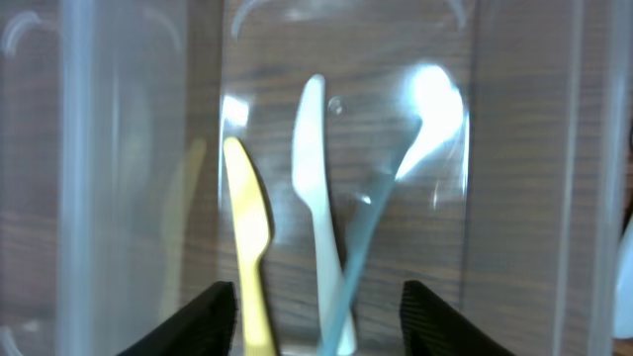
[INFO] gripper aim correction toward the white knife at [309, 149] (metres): left: 0.004, up: 0.002
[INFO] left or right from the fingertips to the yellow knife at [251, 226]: left
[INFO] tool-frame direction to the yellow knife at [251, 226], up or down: down
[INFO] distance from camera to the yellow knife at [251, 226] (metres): 0.210
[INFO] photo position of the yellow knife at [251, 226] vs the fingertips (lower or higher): higher
